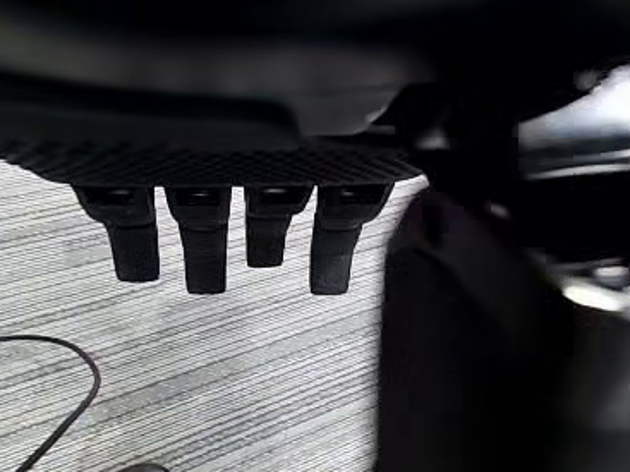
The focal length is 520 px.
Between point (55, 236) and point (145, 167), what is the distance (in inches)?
22.48

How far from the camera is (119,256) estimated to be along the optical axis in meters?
0.156

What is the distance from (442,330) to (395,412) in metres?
0.024

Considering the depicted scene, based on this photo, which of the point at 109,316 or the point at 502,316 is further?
the point at 109,316

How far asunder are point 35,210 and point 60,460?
27.9 cm

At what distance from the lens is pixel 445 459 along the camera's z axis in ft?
0.272

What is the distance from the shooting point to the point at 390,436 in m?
0.096

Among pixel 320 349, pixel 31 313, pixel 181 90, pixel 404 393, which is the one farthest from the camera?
pixel 320 349

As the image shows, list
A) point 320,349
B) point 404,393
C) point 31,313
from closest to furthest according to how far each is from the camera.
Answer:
1. point 404,393
2. point 31,313
3. point 320,349

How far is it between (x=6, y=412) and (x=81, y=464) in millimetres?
96

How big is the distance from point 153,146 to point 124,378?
0.564 meters

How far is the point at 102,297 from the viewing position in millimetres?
583

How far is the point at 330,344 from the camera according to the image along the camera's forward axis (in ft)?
2.205

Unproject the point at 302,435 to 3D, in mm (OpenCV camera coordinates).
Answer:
(-16, 241, 628)

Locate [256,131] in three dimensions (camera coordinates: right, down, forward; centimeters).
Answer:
(-0.7, -1.3, 6.5)

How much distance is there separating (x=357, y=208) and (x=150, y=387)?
0.515 metres

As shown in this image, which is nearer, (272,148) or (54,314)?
(272,148)

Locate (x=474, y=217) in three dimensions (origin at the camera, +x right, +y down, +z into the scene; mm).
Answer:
(18, -2, 62)

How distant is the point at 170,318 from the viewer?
0.604m

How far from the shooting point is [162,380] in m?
0.582

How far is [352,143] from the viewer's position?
0.067 m

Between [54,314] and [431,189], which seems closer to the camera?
[431,189]

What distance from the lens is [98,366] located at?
22.17 inches
